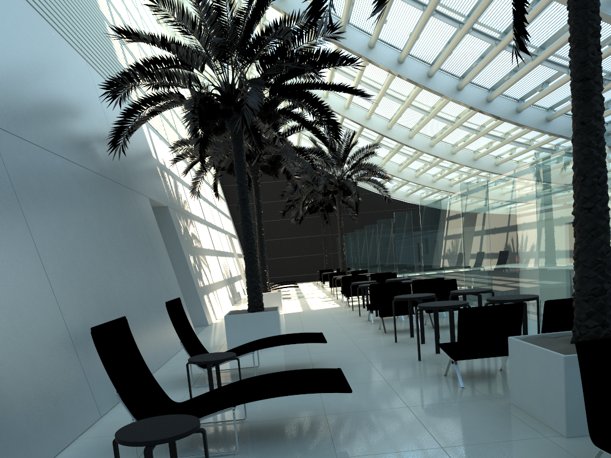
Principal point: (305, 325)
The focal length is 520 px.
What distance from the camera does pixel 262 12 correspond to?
31.6ft

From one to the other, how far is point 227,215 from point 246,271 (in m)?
22.3

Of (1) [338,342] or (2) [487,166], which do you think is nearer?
(1) [338,342]

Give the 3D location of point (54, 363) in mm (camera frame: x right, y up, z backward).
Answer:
(-2467, -371, -5115)

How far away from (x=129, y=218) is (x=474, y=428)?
7.42m

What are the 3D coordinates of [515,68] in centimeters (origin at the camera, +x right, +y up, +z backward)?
(560, 684, -1384)

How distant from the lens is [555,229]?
262 inches

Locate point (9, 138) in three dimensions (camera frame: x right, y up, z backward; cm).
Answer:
(-324, 205, -571)

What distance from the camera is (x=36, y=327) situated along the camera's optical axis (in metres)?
5.00

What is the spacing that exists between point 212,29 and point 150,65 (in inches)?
53.5

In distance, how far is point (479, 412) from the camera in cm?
480

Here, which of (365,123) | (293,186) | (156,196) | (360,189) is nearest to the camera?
(156,196)

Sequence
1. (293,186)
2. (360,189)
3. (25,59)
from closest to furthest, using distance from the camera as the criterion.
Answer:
(25,59) < (293,186) < (360,189)

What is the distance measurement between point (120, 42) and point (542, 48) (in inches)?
430

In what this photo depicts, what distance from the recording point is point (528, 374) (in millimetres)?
4538

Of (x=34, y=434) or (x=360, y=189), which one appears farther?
(x=360, y=189)

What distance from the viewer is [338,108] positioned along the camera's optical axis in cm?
2115

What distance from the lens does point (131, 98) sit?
525 inches

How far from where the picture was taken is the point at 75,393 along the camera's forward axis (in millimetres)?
5347

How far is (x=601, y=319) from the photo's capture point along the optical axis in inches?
171

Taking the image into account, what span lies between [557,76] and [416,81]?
12.4 ft

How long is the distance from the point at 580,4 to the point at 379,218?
1206 inches

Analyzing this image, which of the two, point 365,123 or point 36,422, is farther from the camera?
point 365,123
